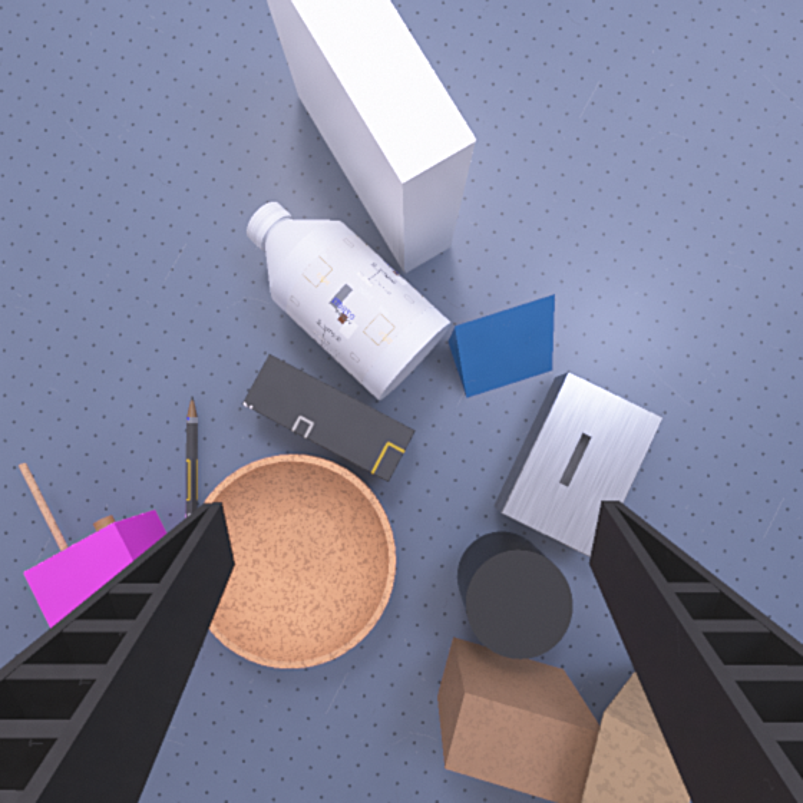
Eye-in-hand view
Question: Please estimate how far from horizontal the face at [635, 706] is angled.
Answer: 90 deg

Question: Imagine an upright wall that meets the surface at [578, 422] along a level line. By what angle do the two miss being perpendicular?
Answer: 0 deg

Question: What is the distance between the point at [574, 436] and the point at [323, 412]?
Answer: 164 millimeters

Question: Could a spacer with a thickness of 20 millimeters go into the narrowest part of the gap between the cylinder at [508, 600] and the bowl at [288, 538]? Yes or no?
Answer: yes

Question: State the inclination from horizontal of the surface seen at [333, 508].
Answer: 27 deg

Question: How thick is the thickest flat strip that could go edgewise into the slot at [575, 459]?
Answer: 7 millimeters

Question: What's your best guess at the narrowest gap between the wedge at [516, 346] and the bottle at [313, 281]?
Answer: 4 millimeters

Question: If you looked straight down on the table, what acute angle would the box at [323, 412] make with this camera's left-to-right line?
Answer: 28 deg

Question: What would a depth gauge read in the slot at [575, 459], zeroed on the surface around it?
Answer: 12 millimeters

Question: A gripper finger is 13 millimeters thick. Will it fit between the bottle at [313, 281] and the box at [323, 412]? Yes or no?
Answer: no

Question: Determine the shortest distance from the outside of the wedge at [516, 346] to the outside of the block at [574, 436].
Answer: 5 millimeters

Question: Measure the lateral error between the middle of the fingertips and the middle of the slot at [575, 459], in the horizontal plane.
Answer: 108 millimeters

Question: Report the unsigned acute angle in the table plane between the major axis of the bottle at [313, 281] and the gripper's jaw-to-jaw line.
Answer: 44 deg

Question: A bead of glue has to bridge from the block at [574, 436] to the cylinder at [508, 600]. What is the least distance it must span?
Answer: 10 millimeters

